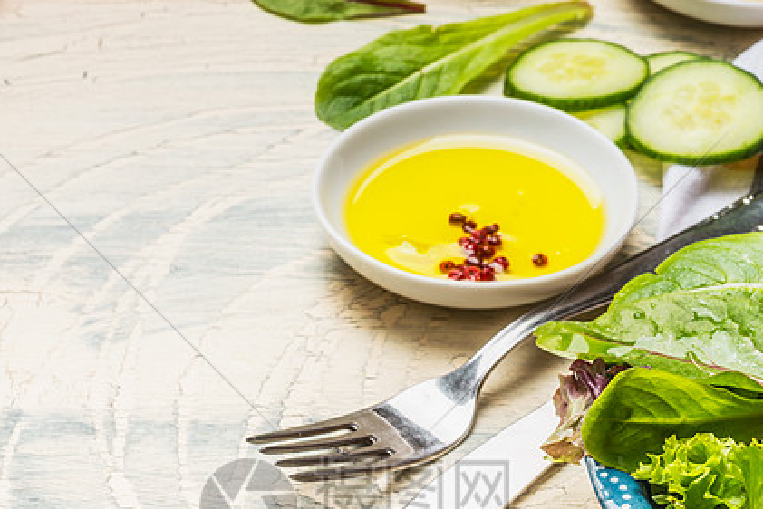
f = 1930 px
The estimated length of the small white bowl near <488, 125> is 0.10 meters.
